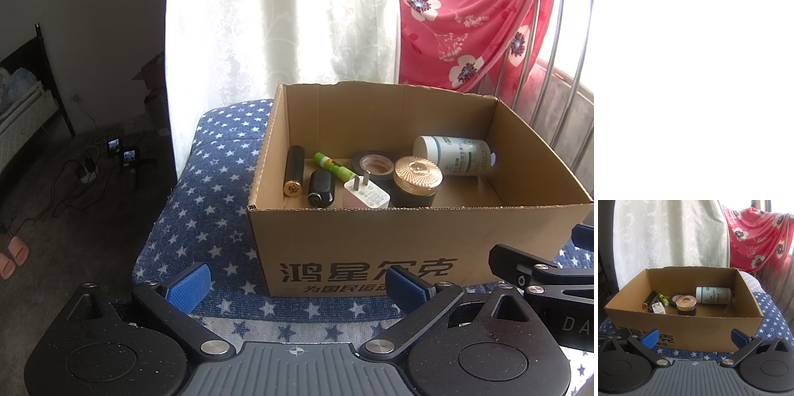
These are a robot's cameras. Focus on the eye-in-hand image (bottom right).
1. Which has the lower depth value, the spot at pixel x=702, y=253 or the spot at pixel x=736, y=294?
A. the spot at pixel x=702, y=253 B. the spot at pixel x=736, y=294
B. the spot at pixel x=736, y=294
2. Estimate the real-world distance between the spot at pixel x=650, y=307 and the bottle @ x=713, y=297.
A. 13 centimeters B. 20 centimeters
B. 20 centimeters
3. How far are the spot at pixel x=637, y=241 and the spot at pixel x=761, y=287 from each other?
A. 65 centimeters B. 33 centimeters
A. 65 centimeters
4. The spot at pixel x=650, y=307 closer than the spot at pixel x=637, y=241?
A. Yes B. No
A. Yes
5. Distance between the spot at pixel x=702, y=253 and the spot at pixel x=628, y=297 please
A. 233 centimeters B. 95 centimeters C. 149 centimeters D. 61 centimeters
B. 95 centimeters
